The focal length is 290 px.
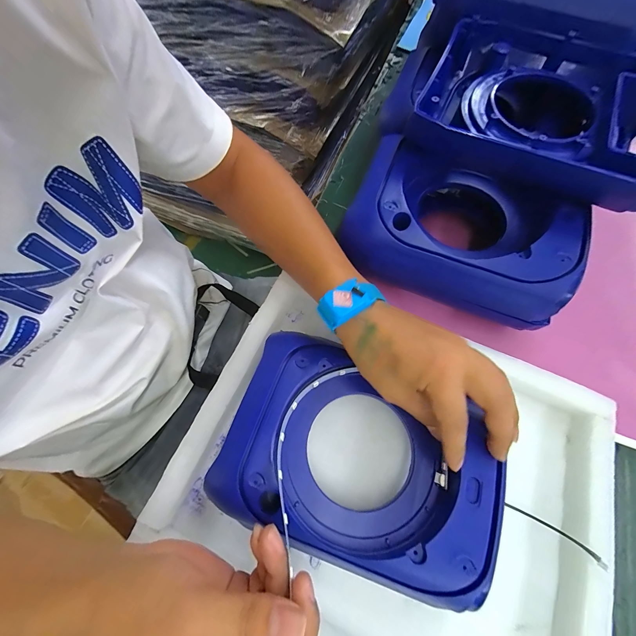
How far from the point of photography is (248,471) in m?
0.23

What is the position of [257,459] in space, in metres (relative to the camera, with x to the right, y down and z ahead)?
(-0.048, 0.112, 0.229)

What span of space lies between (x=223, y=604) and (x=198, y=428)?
0.14 meters

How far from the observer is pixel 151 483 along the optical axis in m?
0.39

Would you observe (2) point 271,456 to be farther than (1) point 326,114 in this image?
No

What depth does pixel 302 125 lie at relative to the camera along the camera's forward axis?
2.456 ft

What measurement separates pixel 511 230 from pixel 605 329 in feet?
0.55

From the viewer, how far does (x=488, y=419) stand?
0.21m

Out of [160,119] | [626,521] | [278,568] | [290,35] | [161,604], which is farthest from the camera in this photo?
[290,35]

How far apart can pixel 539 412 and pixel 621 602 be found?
0.579 feet

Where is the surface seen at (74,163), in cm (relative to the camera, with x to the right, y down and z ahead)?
(-18.2, -11.6, 21.8)

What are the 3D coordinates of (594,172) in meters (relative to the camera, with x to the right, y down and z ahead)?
(0.225, -0.119, 0.237)

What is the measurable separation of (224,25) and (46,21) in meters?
0.67

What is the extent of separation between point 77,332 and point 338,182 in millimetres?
379

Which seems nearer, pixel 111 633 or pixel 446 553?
pixel 111 633

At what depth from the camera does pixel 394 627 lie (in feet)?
0.78

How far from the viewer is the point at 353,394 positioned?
0.28m

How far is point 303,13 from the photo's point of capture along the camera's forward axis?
0.57 meters

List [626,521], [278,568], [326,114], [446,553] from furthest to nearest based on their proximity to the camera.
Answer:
[326,114]
[626,521]
[446,553]
[278,568]

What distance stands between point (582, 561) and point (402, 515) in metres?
0.15

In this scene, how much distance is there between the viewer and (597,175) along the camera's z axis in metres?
0.24

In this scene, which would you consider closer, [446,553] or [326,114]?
[446,553]

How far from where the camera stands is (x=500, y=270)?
268 mm
